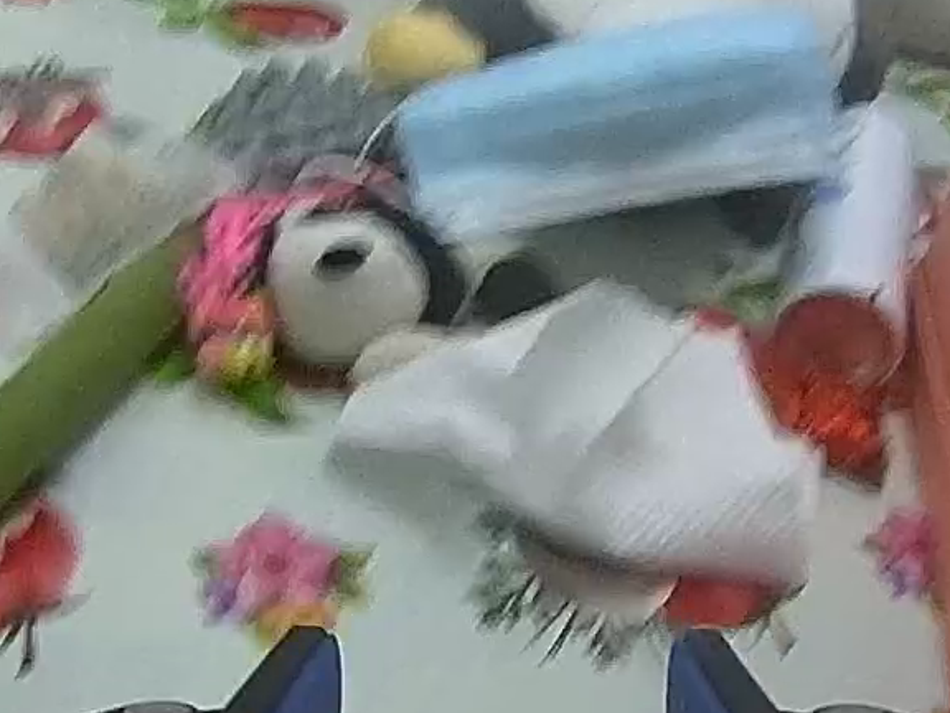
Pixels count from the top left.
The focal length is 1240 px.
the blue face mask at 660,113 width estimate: 2.9 inches
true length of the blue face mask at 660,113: 7.1 inches
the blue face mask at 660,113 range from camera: 19.2 inches
